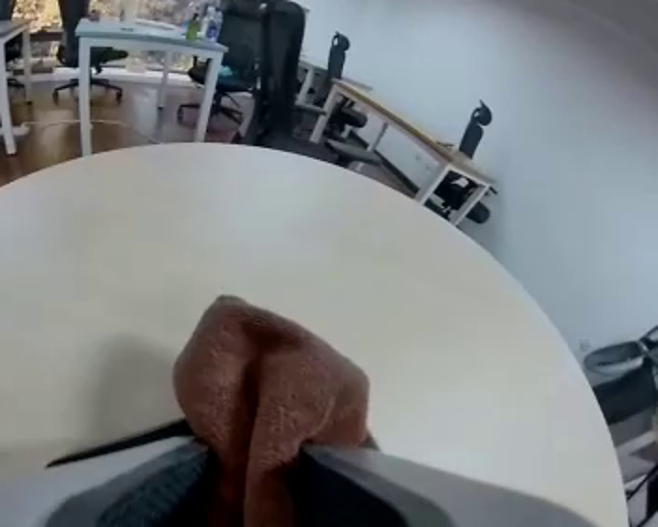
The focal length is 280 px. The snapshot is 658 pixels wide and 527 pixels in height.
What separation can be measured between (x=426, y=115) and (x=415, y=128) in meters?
1.824

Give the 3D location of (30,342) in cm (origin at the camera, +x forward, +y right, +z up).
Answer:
(9.7, -16.3, -4.0)

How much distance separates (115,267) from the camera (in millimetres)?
160

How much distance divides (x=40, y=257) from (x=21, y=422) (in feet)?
0.388

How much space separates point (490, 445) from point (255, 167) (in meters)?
0.402

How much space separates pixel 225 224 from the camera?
0.816 ft

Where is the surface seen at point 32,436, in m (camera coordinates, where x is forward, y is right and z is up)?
(0.070, -0.136, -0.080)

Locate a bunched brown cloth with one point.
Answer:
(263, 387)

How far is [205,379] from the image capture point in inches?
3.37

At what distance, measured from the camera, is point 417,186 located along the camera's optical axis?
11.017ft

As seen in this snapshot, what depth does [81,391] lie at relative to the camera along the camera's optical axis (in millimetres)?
99

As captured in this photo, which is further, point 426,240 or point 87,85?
point 87,85

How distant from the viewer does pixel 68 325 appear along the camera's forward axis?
0.116 meters

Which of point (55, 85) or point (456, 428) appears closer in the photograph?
point (456, 428)

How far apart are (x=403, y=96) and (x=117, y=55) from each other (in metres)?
3.134

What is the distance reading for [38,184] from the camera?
0.171 metres

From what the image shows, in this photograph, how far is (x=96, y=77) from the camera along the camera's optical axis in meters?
1.968
